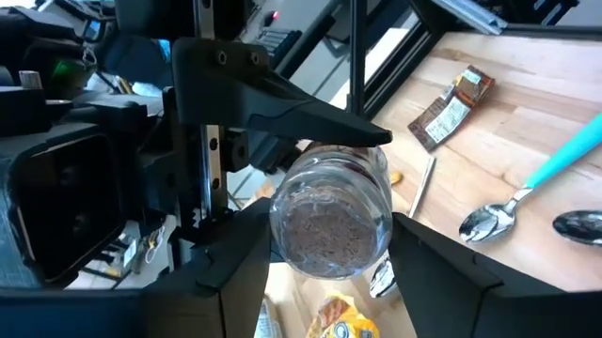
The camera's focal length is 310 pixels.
From the tips of the fingers, how far forward along the approach axis is the packet at pixel [439, 120] in cm? Roughly is fine. Digits only.

35

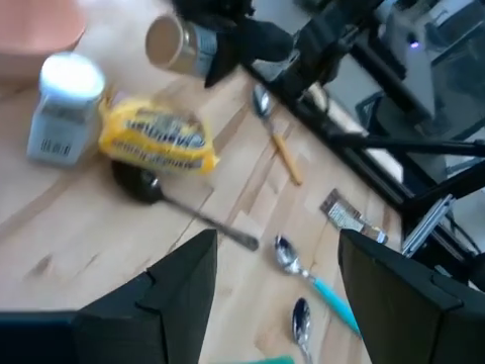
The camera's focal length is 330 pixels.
From the tips of the fingers, how far forward along the approach axis is the yellow snack packet in cm? Roughly is fine. Digits only.

24

